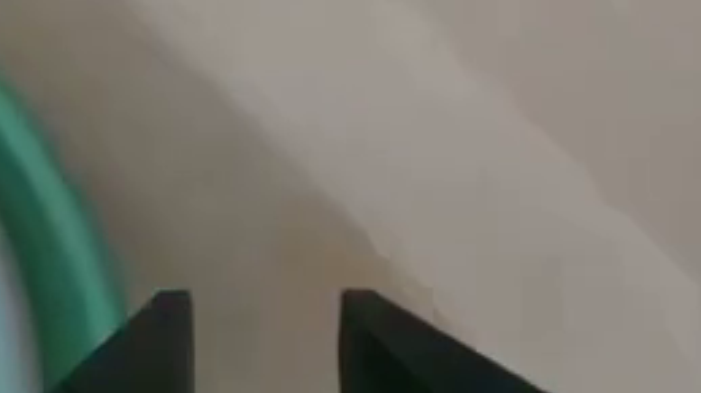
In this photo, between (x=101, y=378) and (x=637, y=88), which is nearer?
(x=101, y=378)

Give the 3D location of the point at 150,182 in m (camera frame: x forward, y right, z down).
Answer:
(0.211, -0.049, -0.003)

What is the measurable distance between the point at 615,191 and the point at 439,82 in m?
0.046

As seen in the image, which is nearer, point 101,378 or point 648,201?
point 101,378

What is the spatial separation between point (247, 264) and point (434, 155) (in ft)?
0.166

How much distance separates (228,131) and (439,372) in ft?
0.446

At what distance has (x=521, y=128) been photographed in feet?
0.694

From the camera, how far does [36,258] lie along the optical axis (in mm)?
171

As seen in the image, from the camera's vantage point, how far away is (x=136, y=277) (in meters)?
0.211

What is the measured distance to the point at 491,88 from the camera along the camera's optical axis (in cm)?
21.2

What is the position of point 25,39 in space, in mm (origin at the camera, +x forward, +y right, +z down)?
(211, -82, -40)

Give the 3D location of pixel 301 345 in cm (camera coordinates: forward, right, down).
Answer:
(21.1, -1.2, 3.5)

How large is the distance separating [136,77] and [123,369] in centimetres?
14.4

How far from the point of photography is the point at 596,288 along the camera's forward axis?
0.212 metres

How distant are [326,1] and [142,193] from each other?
0.064 meters

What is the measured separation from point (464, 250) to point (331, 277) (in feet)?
0.102

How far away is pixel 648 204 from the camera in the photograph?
212 mm

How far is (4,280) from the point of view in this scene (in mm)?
169

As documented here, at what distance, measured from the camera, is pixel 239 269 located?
0.211 meters

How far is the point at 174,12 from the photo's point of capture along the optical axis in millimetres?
211
